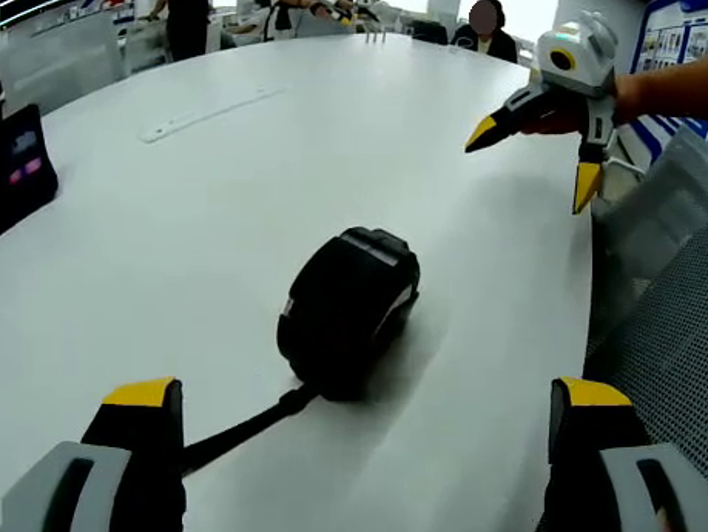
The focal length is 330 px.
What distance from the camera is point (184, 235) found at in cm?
26.9

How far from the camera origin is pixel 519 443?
0.164m

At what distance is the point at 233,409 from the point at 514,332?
0.663 feet

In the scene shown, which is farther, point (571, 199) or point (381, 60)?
point (381, 60)

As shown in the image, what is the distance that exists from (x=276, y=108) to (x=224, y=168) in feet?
0.691

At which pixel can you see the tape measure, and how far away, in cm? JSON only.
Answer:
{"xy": [347, 307], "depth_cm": 14.0}

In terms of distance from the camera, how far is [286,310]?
149mm

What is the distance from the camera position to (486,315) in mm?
235

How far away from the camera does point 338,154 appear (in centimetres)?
38.9

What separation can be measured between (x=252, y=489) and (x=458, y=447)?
0.119 m

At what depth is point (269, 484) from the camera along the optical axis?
0.144 m

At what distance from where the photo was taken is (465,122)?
1.726ft

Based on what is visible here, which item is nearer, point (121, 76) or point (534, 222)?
point (534, 222)

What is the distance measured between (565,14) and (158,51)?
5.245 meters

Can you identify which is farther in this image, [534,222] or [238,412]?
[534,222]

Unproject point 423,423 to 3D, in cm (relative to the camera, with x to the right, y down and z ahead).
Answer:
(3.9, 9.5, 17.6)

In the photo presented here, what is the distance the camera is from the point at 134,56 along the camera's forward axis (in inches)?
73.96

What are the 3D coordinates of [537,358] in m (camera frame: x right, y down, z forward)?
(0.133, 0.072, 0.207)
